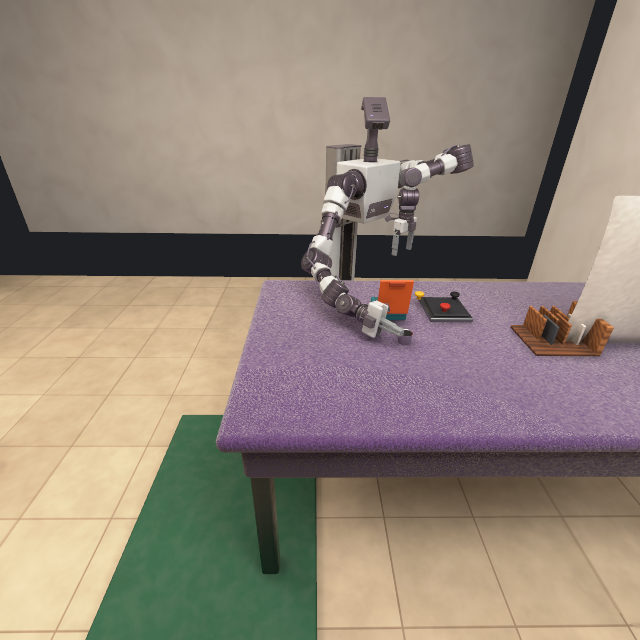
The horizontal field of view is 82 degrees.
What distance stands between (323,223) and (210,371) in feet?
4.11

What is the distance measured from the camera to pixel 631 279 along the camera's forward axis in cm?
108.9

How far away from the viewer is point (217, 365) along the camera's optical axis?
7.590 feet

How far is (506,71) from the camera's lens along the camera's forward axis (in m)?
3.90

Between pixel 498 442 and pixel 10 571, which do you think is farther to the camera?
pixel 10 571

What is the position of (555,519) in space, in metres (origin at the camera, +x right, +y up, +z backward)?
(0.944, -0.800, -1.468)

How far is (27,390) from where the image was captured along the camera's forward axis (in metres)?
2.09

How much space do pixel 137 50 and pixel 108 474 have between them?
4.17 metres

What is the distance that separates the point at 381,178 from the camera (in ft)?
5.32

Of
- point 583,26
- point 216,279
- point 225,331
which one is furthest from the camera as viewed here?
point 583,26

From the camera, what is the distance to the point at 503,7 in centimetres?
363.3

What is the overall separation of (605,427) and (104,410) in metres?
2.15

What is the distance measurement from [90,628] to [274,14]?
4.71 meters

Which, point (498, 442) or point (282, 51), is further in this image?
point (282, 51)

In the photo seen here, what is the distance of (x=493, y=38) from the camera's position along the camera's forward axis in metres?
3.75

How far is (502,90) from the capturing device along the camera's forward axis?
13.070ft

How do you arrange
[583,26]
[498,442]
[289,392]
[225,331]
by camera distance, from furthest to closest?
[583,26]
[225,331]
[289,392]
[498,442]

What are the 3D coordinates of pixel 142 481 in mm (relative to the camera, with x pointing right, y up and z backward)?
(-771, -702, -1591)

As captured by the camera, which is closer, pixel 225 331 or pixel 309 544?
pixel 309 544

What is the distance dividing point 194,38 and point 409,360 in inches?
167.14

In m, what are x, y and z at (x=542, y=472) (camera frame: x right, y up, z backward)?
(0.585, -0.401, -0.963)

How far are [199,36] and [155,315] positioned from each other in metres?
2.97

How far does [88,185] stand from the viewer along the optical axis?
4.42 m
